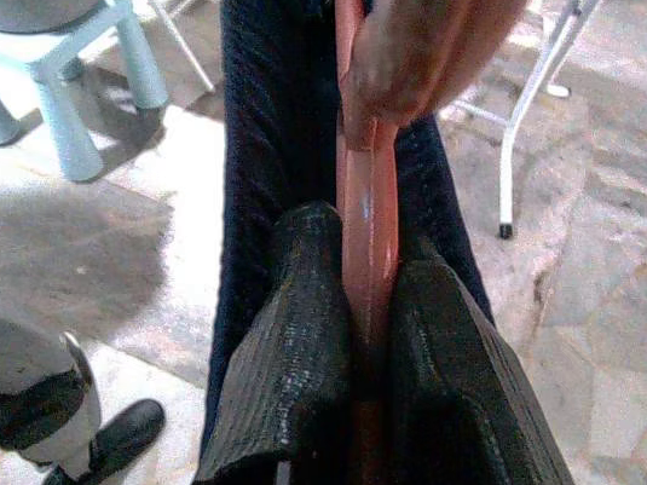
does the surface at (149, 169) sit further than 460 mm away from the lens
yes

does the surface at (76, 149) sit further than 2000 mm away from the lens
no

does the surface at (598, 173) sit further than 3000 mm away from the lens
no

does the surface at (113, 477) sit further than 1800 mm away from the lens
no

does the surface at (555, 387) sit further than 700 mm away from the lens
yes

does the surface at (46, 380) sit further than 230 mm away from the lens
yes

